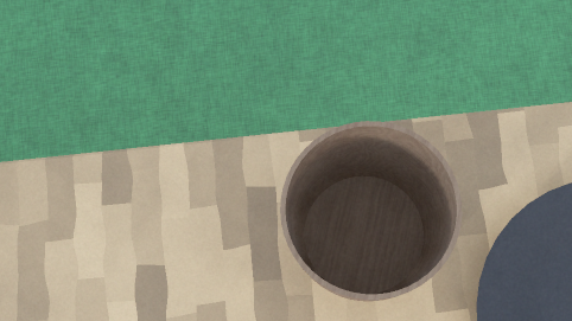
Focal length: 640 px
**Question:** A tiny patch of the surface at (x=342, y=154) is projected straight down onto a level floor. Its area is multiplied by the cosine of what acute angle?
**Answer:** ~88 deg

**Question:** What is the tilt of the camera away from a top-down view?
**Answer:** ~15 deg

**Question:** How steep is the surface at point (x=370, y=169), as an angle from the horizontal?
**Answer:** ~85 deg

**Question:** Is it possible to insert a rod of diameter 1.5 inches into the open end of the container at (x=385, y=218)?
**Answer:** yep

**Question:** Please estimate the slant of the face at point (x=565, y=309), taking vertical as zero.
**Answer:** ~90 deg

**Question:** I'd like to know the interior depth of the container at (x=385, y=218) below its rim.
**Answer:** ~3.4 inches

